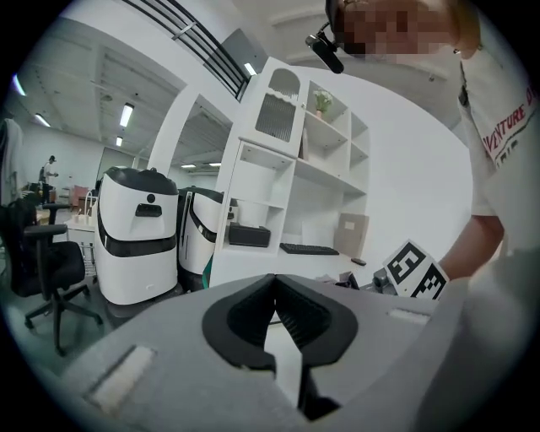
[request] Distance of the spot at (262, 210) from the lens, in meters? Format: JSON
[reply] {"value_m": 1.403}
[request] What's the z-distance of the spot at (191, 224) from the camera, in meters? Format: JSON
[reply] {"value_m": 1.071}
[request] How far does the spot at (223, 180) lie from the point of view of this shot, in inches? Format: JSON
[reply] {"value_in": 69.6}
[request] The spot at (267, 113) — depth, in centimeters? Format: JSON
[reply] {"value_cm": 52.3}
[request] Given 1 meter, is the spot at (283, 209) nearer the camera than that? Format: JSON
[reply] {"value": true}
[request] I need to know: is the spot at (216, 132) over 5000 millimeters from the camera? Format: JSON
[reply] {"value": false}
